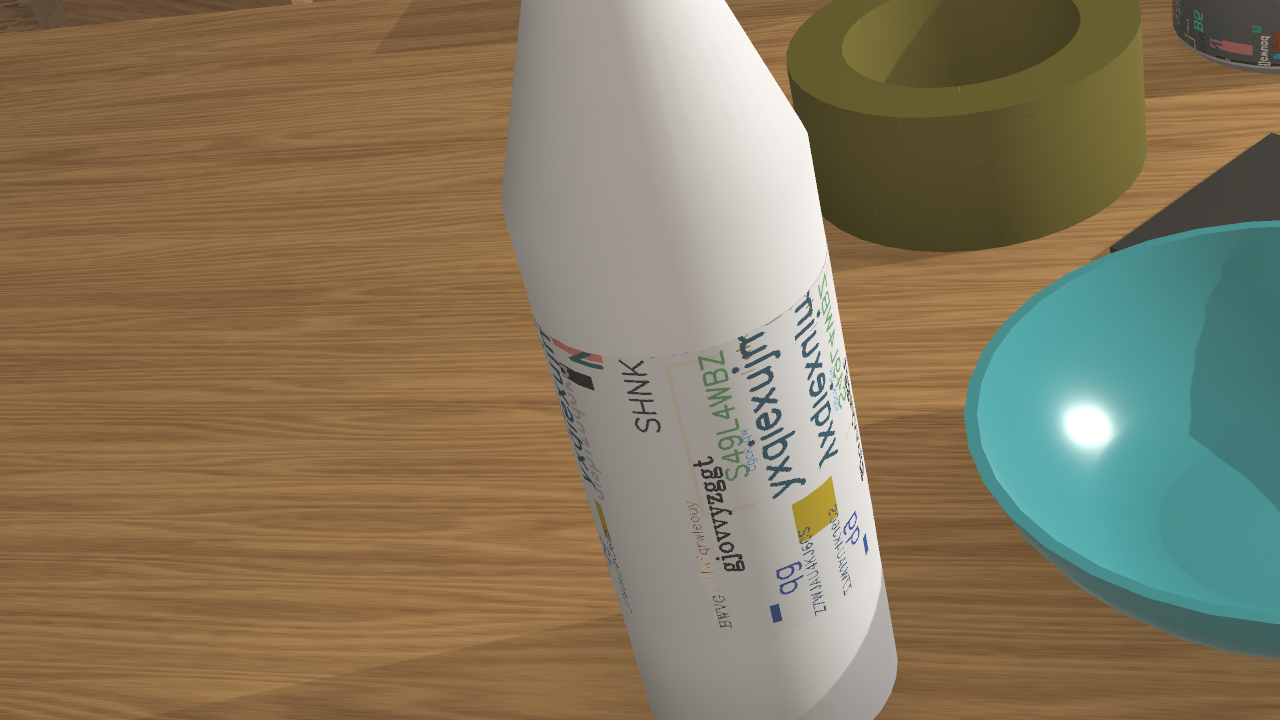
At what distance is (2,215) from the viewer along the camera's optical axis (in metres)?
0.695

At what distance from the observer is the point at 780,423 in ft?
1.061

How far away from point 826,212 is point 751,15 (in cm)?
17.5

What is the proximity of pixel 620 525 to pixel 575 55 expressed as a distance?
0.103 meters

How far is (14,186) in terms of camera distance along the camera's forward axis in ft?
2.348

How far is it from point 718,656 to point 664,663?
0.63 inches

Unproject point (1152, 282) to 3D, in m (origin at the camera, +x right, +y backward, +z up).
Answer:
(0.132, -0.433, 0.020)

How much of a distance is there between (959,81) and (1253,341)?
0.628 feet

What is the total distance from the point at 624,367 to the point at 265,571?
19.4 cm

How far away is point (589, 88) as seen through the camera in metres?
0.290

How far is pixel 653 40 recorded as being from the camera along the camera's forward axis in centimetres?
28.7

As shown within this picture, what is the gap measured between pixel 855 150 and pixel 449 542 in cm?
17.6

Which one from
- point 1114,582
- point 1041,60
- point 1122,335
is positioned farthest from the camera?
point 1041,60

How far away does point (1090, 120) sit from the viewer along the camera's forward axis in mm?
507

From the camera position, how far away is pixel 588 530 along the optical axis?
1.488 ft

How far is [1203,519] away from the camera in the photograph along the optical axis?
1.321ft

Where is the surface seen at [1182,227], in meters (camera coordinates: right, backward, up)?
(0.163, -0.504, 0.040)

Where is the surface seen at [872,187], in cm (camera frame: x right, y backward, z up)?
(7.3, -52.5, 5.4)

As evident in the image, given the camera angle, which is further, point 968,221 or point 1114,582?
point 968,221

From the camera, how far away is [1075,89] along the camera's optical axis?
1.635 feet

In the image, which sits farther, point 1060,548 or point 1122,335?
point 1122,335

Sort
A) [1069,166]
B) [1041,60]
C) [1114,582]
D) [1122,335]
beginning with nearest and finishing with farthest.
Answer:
[1114,582] < [1122,335] < [1069,166] < [1041,60]
